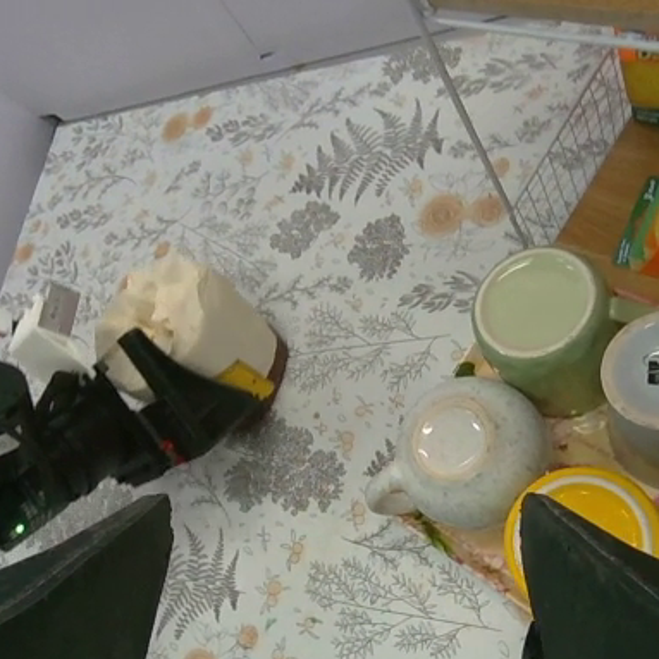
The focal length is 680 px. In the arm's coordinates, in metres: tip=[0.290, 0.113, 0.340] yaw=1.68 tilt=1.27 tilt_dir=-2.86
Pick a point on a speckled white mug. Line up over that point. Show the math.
Speckled white mug: pixel (474, 446)
Where the gripper would land: (602, 610)
Error right in the image ≈ -0.045 m
Error up in the image ≈ 0.087 m
Image right, in the arm's axes = (cos(yaw), sin(yaw)) = (cos(1.68), sin(1.68)) = (-0.109, 0.994)
Image up, in the arm's axes = (-sin(yaw), cos(yaw)) = (-0.994, -0.109)
Move = error right * image right + error up * image up = -0.045 * (-0.109, 0.994) + 0.087 * (-0.994, -0.109) = (-0.082, -0.054) m
Goal = tip + move = (0.290, 0.113) + (-0.082, -0.054) = (0.208, 0.059) m
Distance to move = sqrt((-0.082)^2 + (-0.054)^2) = 0.098 m
Already lined up (within 0.02 m)? 0.098 >= 0.02, so no
